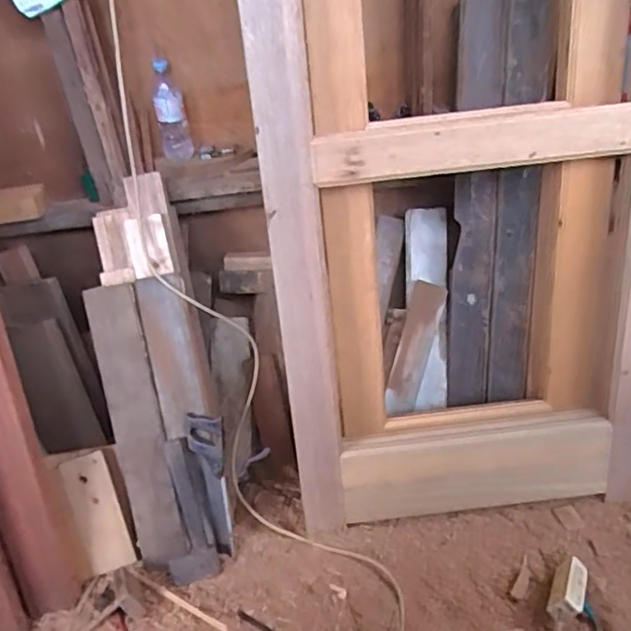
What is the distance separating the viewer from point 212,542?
136.0 centimetres

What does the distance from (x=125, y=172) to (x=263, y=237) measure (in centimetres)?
37.6

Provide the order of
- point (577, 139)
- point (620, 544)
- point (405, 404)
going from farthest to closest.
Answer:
point (405, 404) → point (620, 544) → point (577, 139)

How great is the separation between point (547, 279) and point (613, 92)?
41.0 centimetres

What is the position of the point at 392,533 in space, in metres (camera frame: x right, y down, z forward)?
(0.177, 0.502, 1.338)

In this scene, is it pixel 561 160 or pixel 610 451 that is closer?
pixel 561 160

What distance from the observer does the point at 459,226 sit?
1.453 m

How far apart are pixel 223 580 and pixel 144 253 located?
2.503 feet

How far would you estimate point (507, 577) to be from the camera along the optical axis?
123.2 cm

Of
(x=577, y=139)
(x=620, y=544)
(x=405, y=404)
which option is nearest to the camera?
(x=577, y=139)

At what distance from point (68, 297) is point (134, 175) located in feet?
1.194

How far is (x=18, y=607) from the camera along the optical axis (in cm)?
130.0

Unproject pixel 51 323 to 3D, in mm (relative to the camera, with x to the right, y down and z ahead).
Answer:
(-690, 20, 1518)

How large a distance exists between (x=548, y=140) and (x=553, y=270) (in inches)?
13.73

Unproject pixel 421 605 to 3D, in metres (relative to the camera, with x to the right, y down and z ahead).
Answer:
(0.220, 0.604, 1.211)

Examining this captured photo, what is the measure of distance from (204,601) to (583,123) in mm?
1225

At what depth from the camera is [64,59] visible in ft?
4.223

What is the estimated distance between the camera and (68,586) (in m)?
1.315

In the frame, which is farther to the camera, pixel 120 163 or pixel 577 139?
pixel 120 163

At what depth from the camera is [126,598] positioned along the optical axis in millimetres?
1252

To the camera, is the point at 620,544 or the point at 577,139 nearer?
the point at 577,139

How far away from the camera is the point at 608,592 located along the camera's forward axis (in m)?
1.212

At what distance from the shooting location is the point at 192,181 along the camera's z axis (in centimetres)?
145.0
